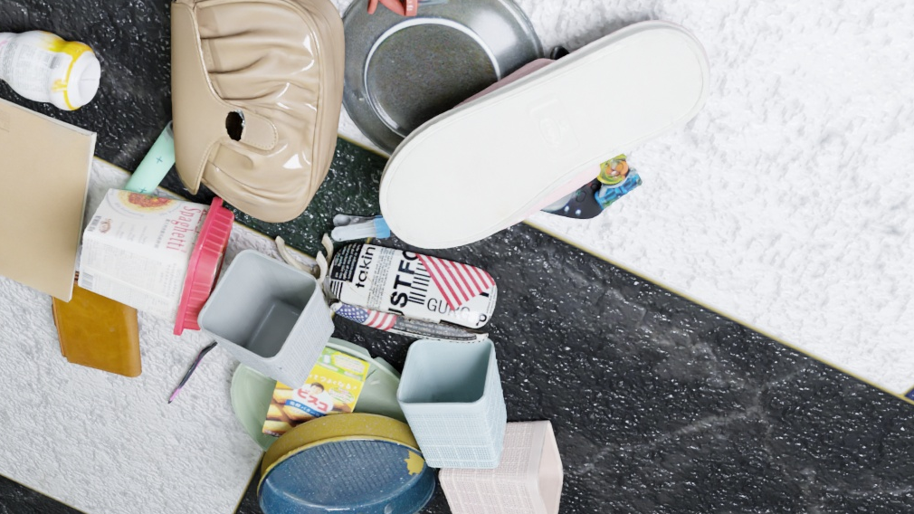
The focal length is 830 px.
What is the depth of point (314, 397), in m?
0.88
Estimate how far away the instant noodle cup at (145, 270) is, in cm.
80.4
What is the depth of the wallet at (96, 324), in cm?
96.1
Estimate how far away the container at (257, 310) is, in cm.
80.1
